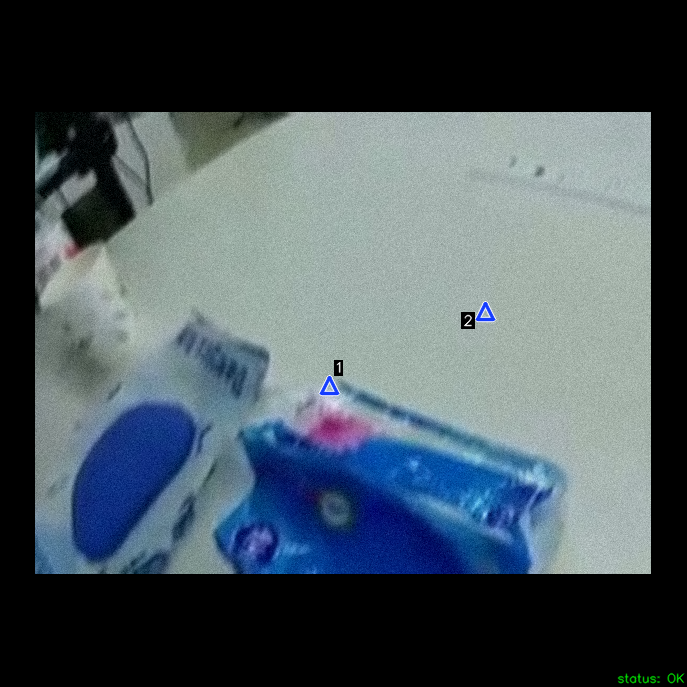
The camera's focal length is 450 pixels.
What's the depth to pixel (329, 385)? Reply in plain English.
It's 25 centimeters away.
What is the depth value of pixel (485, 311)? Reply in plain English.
Roughly 25 centimeters from the viewpoint.
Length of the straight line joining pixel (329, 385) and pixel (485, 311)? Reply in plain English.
That's roughly 10 centimeters.
